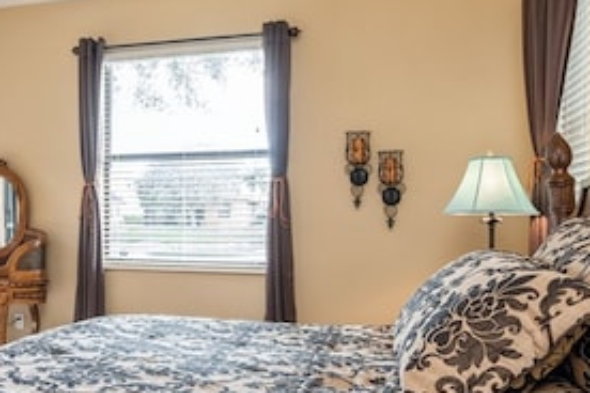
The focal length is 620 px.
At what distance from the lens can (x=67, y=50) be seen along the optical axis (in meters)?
4.18

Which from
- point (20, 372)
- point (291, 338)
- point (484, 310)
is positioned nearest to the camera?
point (484, 310)

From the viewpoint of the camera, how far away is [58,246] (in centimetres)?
416

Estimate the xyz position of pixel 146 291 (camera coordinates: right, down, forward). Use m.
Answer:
(-1.02, 0.65, 4.06)

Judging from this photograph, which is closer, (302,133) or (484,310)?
(484,310)

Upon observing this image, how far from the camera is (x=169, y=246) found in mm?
4078

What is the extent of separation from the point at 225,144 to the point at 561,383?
302 centimetres

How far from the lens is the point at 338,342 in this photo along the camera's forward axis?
84.8 inches

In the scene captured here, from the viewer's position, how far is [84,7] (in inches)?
164

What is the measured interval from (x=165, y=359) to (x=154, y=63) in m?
2.78

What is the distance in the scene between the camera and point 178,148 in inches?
161

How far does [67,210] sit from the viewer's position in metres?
4.16

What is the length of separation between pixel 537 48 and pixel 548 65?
0.20 metres

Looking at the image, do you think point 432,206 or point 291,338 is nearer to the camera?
point 291,338

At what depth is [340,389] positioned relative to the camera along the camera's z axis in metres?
1.59

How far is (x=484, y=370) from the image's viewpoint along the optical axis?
1185 mm

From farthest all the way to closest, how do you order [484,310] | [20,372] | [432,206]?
[432,206] → [20,372] → [484,310]

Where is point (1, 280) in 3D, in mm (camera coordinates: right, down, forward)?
(-1974, 570, 3879)

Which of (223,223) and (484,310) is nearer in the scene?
(484,310)

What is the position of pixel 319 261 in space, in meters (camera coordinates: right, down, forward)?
(0.12, 0.41, 3.89)

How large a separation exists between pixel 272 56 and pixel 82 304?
2026mm

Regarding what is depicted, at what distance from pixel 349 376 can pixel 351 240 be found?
86.3 inches

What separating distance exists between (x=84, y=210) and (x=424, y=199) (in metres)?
2.17
